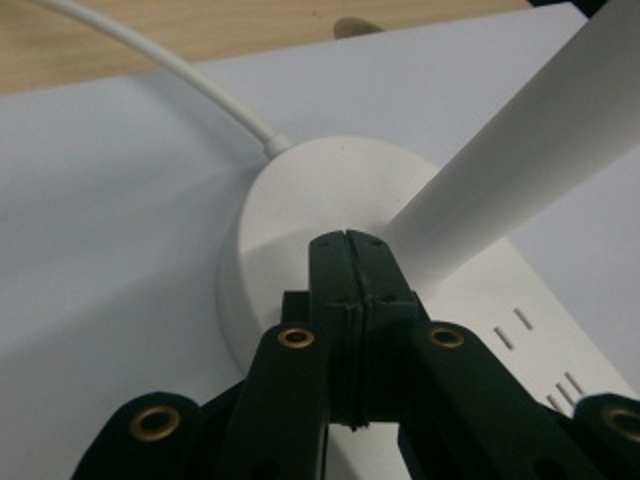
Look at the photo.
Which is at a greater distance from the camera, the point at (229, 35) or the stem at pixel (563, 131)? Return JSON.
Answer: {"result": "point at (229, 35)"}
Would you say the point at (47, 411) sits under 8 centimeters away from the camera? Return JSON.
Answer: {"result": false}
what depth is the point at (19, 247) at
(Unit: cm) Return JSON.
Answer: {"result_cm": 12.1}
how far away is the stem at pixel (563, 131) from the point at (19, 247)
(Unit: cm) Return JSON.
Answer: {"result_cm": 13.8}
distance camera the point at (551, 389)
(Unit: cm) Return JSON.
Answer: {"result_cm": 13.2}
